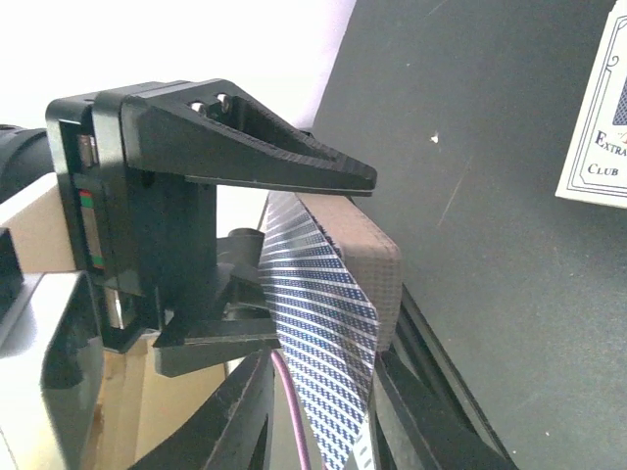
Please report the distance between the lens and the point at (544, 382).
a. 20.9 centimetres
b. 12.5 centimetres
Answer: a
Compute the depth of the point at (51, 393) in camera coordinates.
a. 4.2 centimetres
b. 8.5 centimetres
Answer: b
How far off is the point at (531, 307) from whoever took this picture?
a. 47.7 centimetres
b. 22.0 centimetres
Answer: b
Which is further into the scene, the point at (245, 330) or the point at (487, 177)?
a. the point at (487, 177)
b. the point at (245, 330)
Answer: a
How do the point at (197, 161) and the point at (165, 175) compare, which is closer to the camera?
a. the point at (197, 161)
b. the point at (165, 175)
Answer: a
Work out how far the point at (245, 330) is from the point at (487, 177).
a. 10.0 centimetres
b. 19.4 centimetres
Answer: b
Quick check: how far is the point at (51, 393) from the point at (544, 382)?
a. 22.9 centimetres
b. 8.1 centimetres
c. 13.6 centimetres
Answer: a
